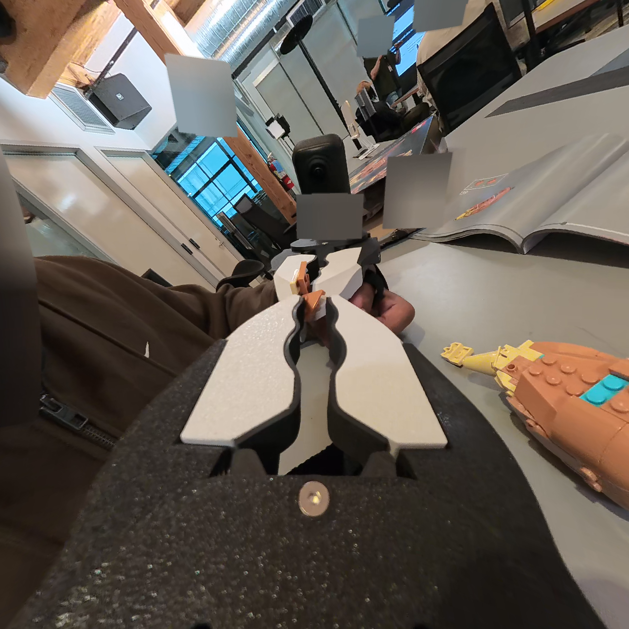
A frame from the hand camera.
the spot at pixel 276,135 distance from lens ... 4546 mm.
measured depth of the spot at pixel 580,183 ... 234 mm.
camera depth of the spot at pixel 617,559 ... 100 mm.
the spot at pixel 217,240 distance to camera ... 4096 mm.
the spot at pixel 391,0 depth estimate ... 4364 mm.
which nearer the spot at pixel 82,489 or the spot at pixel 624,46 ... The spot at pixel 82,489.
